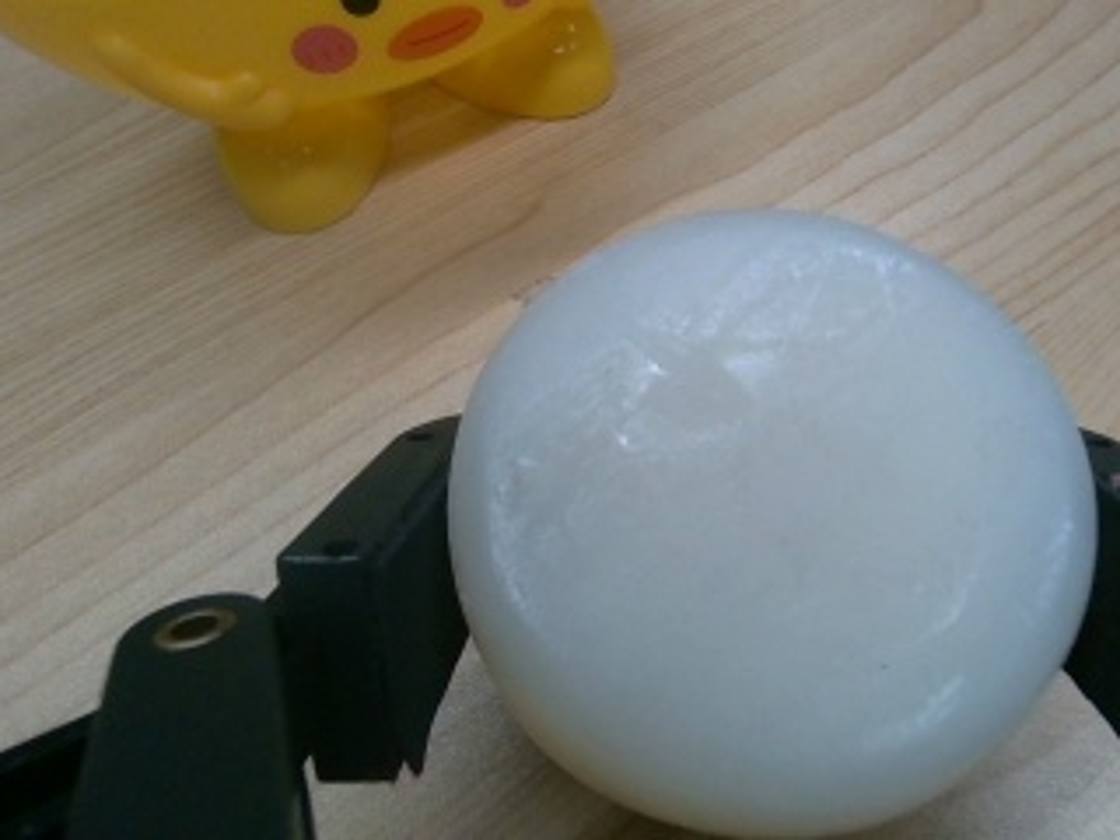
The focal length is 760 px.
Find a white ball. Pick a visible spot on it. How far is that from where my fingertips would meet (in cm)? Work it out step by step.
Where the fingertips would meet: at (737, 471), depth: about 11.4 cm
White ball: at (771, 498), depth: about 7.0 cm
Ahead = object depth - fingertip depth = 7.0 - 11.4 = -4.4 cm
Right of the fingertips: about -0.1 cm
Down from the fingertips: about 0.0 cm
Distance = sqrt(ahead^2 + right^2 + down^2) = sqrt((-4.4)^2 + (-0.1)^2 + 0.0^2) = 4.4 cm
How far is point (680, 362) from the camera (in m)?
0.073
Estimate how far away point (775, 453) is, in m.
0.071
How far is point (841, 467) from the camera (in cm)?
7.0
